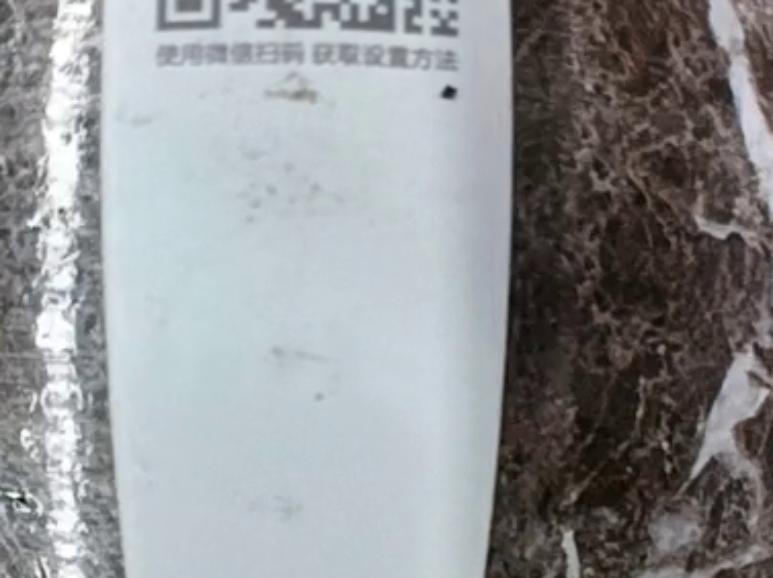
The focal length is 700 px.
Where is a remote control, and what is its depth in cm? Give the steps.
Location: (300, 361)
Endpoints: (107, 340), (505, 340)
Span in the image = 505 - 107 = 398 px
Physical span ≈ 3.6 cm
Distance = focal length * physical span / span in the image = 700 * 3.6 / 398 = 6.3 cm
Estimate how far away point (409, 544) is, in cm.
6.4
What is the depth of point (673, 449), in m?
0.090
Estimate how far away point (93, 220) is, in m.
0.090
